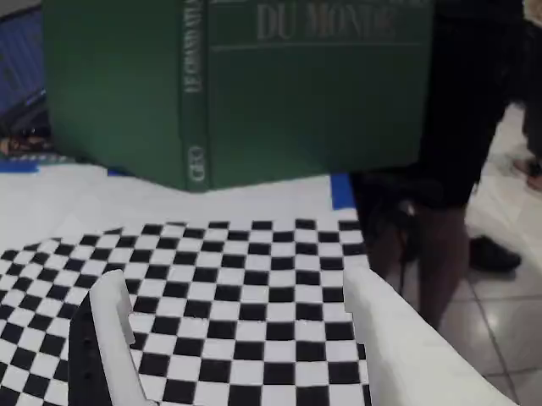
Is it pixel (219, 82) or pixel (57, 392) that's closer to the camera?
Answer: Pixel (57, 392).
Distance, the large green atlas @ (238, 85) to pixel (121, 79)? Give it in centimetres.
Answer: 13.3 cm.
